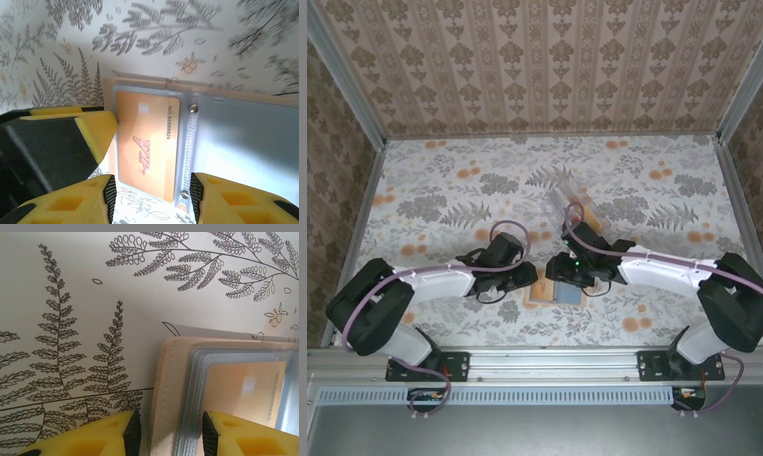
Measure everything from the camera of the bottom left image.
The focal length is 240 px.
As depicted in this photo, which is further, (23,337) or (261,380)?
(261,380)

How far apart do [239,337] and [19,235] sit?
0.314 ft

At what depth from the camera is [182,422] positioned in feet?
0.311

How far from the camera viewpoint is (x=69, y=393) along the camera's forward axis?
8.3 centimetres

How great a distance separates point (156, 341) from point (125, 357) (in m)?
0.013

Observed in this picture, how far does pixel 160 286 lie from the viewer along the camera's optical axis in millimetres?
90

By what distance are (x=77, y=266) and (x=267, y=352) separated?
0.090m

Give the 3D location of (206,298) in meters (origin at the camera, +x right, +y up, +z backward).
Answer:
(0.024, 0.019, -0.100)

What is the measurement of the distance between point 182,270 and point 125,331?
0.107ft

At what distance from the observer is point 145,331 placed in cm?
9.1

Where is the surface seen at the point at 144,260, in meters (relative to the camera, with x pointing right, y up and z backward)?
(-0.002, 0.030, -0.085)

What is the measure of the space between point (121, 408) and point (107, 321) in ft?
0.110

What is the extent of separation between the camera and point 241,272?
10.7cm

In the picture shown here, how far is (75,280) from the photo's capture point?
0.250 ft

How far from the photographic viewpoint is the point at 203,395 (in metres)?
0.094

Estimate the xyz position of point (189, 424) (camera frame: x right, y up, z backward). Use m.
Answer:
(0.016, -0.031, -0.095)

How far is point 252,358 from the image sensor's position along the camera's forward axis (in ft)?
0.341

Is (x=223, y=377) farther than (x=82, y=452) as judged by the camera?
Yes

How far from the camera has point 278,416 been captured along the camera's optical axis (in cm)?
12.7
